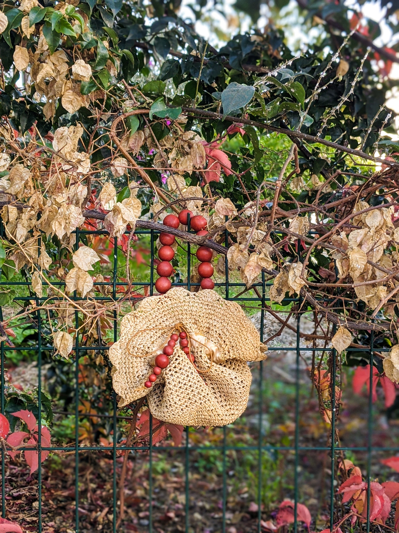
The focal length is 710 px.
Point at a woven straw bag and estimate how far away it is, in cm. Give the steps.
Location: (181, 374)
Endpoints: (111, 346), (265, 357)
Size in the image = √((265 − 111)² + (357 − 346)²) = 154 px
Physical size ≈ 21.8 cm
Depth = focal length × physical size / size in the image = 710 × 21.8 / 154 = 100.5 cm
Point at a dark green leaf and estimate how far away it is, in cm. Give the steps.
Location: (235, 97)
Endpoints: (223, 108), (250, 86)
Size in the image = √((250 − 223)² + (108 − 86)²) = 35 px
Physical size ≈ 4.7 cm
Depth = focal length × physical size / size in the image = 710 × 4.7 / 35 = 95.3 cm
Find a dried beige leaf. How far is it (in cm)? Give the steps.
Location: (279, 287)
Endpoints: (274, 301), (284, 271)
Size in the image = √((284 − 274)² + (301 − 271)²) = 32 px
Physical size ≈ 4.5 cm
Depth = focal length × physical size / size in the image = 710 × 4.5 / 32 = 99.8 cm
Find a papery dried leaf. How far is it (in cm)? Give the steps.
Location: (252, 269)
Endpoints: (248, 286), (255, 252)
Size in the image = √((255 − 248)² + (286 − 252)²) = 35 px
Physical size ≈ 4.8 cm
Depth = focal length × physical size / size in the image = 710 × 4.8 / 35 = 97.4 cm
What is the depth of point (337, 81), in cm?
123.1
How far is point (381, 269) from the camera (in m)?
0.99
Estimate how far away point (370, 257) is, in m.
1.00
